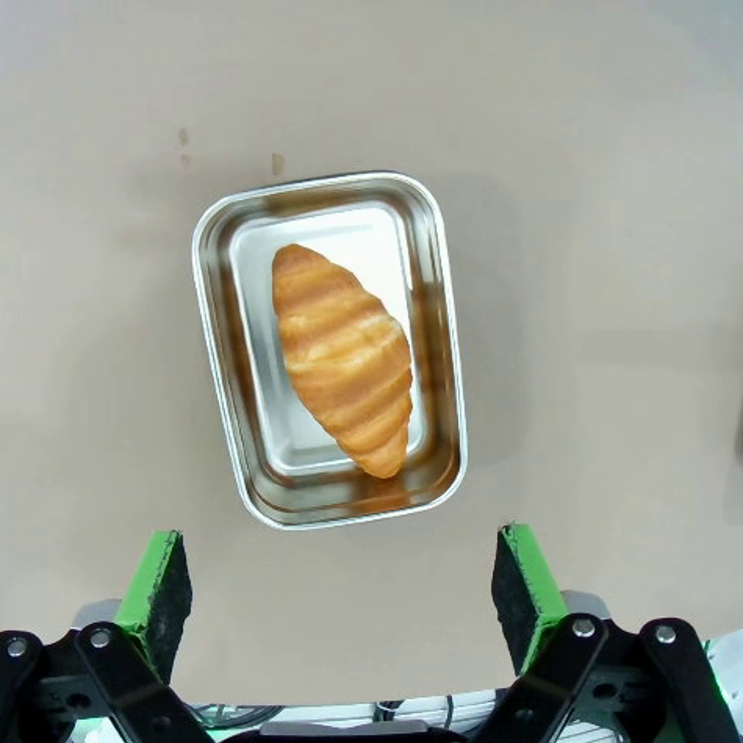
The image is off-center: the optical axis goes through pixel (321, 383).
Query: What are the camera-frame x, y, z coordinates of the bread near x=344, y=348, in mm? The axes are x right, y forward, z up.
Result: [12, 296, 19]
